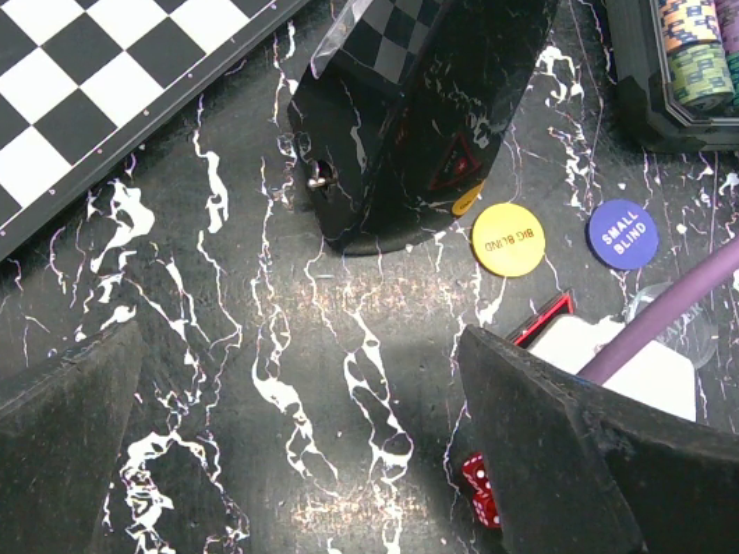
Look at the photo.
### Test: the yellow button at x=509, y=237 width greater than 2 cm?
Yes.

### Need to know the nearer one: the glossy black block at x=428, y=87 or the blue button at x=622, y=232.
glossy black block

### I'd like the distance from the camera to the chessboard at x=80, y=59. Use centimetres. Digits only.
32.6

